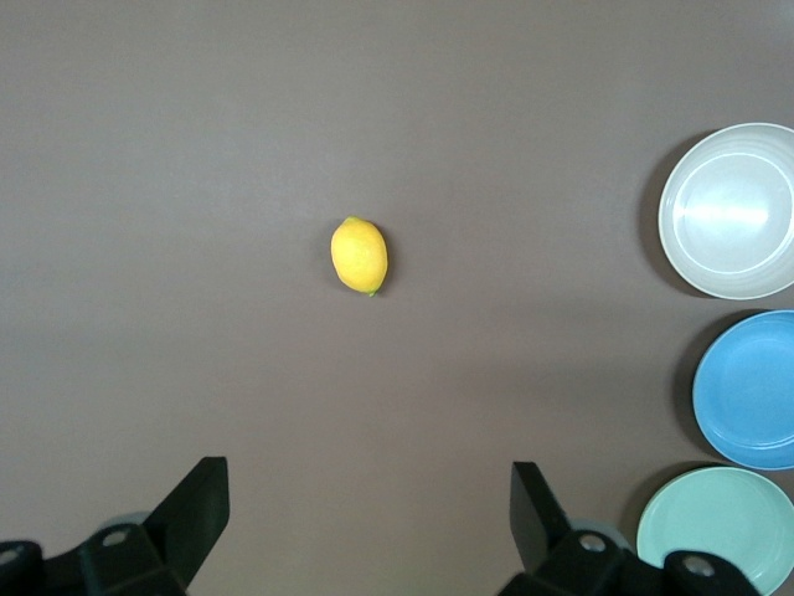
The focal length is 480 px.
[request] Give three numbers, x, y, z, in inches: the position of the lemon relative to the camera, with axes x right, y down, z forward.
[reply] (-1.8, -1.9, 21.2)
